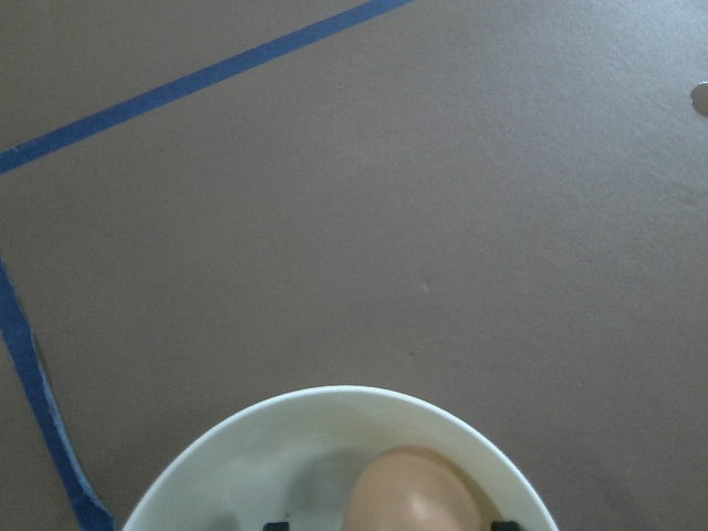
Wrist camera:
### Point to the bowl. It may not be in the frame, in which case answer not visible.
column 343, row 391

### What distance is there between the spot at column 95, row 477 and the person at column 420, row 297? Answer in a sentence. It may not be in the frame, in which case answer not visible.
not visible

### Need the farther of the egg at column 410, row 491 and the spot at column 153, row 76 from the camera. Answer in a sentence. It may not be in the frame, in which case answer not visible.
The spot at column 153, row 76 is the farther one.

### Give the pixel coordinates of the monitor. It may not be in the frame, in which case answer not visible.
not visible

